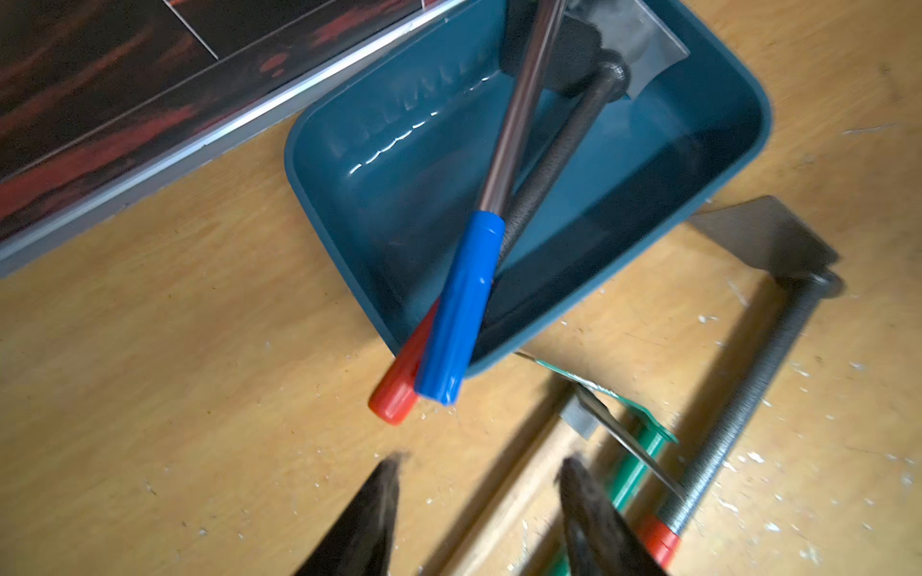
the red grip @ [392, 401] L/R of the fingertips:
left
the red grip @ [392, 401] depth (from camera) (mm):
196
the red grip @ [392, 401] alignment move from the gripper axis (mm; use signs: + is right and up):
[-46, -57]
